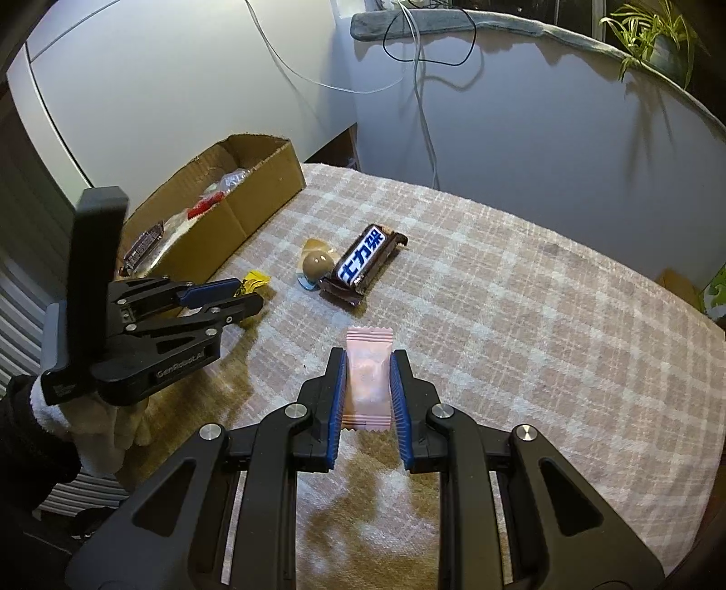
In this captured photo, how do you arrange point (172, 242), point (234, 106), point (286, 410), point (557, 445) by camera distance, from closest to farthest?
point (286, 410), point (557, 445), point (172, 242), point (234, 106)

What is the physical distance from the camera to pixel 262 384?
0.628 ft

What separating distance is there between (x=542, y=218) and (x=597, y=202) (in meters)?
0.167

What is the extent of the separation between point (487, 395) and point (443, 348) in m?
0.046

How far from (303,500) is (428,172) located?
2.518ft

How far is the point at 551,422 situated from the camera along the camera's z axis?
0.142m

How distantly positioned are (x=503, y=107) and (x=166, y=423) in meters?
0.740

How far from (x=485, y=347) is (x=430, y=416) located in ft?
0.415

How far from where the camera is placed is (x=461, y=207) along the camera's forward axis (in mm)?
262

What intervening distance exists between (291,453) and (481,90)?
2.171 feet

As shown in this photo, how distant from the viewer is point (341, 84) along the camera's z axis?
1.904 ft

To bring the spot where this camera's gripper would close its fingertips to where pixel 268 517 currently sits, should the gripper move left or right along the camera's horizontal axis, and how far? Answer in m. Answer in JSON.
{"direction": "left", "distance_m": 0.020}

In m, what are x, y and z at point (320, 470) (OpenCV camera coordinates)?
(-0.012, 0.049, 0.063)

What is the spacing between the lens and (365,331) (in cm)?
13.2

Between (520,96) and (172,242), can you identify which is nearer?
(172,242)

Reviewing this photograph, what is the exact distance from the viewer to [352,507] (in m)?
0.134

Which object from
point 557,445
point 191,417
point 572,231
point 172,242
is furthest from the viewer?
point 572,231

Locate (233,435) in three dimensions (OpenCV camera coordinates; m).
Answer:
(-0.039, 0.044, 0.068)

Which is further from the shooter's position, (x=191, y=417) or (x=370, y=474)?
(x=191, y=417)

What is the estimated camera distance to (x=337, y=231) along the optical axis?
0.873ft

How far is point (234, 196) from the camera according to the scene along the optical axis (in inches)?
9.39

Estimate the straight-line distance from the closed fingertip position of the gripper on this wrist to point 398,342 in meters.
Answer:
0.071

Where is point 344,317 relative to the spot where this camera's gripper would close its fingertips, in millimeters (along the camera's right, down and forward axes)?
(-17, -13, 85)

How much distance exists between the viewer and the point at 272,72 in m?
0.412

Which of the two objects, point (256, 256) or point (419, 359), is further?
point (256, 256)

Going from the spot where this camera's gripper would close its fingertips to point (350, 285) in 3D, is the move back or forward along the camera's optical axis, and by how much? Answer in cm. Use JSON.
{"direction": "forward", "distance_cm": 8.0}

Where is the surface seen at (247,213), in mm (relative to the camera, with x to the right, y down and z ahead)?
(-120, -76, 264)
